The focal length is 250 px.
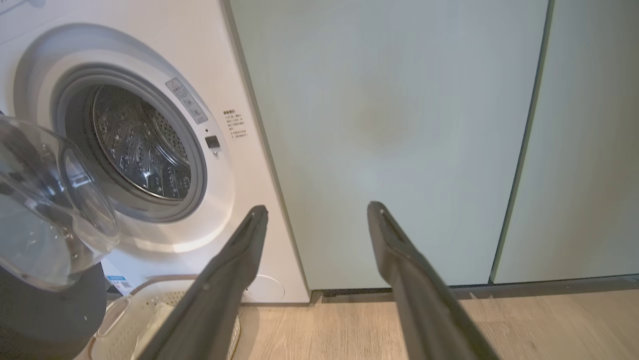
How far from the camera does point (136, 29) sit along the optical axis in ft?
1.149

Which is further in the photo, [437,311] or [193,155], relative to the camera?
[193,155]

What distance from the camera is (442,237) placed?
48.3 cm

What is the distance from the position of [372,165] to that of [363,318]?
41.2 centimetres

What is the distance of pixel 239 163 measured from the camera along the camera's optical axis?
1.459 ft

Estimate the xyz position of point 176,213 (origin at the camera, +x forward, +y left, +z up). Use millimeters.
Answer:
(553, 321, -77)

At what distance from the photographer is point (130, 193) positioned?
0.580m

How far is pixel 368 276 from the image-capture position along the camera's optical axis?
56.0cm

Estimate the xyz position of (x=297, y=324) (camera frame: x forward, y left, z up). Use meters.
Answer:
(0.616, 0.053, -0.368)

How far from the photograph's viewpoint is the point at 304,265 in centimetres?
56.1

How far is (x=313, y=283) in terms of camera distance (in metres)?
0.591

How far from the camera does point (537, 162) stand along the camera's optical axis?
1.284 ft

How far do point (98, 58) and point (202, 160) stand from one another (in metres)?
0.236

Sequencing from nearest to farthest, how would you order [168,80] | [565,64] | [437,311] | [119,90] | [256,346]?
1. [437,311]
2. [565,64]
3. [168,80]
4. [119,90]
5. [256,346]

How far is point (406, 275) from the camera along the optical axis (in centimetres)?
7.2

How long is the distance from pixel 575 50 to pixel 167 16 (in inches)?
22.38

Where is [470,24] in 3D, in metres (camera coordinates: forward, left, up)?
(0.311, -0.200, 0.203)

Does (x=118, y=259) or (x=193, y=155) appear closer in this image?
(x=193, y=155)

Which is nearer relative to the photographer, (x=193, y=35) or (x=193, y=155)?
(x=193, y=35)

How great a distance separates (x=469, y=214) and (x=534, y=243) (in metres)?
0.162

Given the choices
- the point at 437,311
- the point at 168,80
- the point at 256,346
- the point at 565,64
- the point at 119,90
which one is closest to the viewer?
the point at 437,311

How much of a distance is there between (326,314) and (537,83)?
0.638 m

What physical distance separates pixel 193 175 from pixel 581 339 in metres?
0.875
